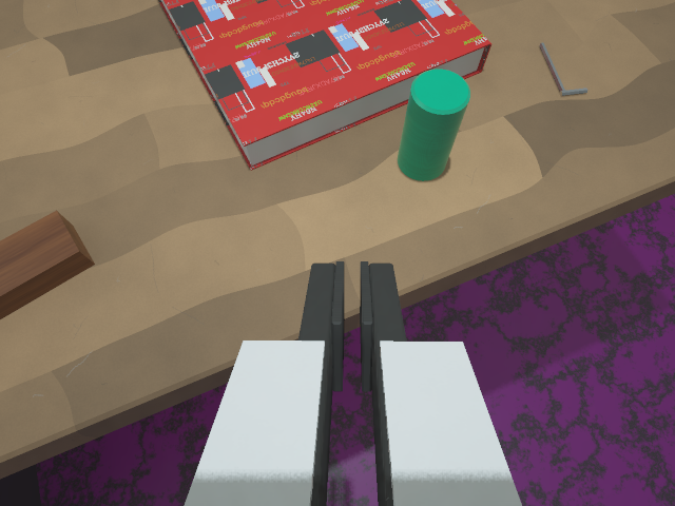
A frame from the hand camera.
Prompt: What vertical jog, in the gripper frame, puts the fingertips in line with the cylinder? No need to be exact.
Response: up by 4 cm

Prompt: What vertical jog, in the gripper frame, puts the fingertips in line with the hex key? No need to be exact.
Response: up by 5 cm

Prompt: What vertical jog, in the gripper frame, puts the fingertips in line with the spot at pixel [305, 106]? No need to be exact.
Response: up by 4 cm

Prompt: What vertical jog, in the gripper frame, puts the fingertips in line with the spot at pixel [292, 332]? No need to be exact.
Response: down by 5 cm

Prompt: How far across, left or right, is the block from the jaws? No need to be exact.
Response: left by 14 cm

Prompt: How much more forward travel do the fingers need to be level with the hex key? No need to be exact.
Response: ~17 cm

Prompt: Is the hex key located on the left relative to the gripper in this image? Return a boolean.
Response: false

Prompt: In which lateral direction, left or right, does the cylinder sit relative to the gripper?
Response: right

